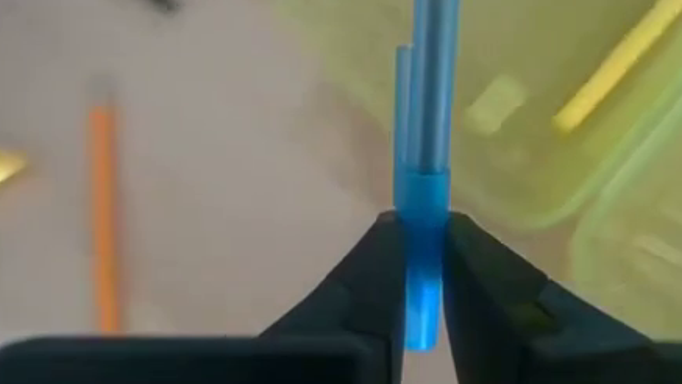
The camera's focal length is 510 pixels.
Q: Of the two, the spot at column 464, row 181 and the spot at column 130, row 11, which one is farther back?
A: spot at column 130, row 11
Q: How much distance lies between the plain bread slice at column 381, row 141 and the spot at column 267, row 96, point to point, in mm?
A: Not in view
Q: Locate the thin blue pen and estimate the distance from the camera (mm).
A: column 426, row 67, 89 mm
